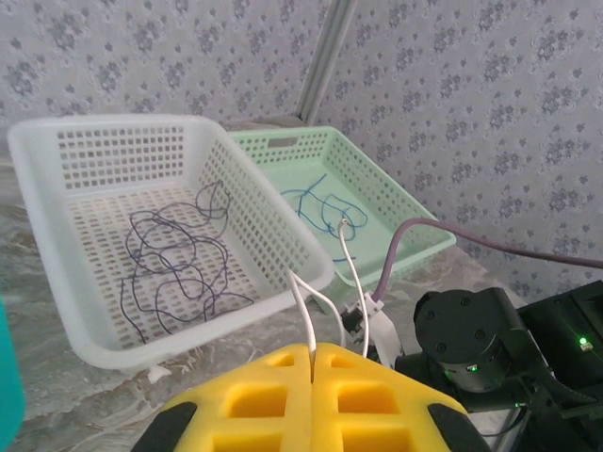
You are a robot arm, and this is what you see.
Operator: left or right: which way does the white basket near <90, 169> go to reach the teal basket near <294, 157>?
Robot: right
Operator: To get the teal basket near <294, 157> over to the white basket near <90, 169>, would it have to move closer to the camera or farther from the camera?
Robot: closer
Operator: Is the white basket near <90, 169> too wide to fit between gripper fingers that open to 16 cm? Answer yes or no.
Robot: yes
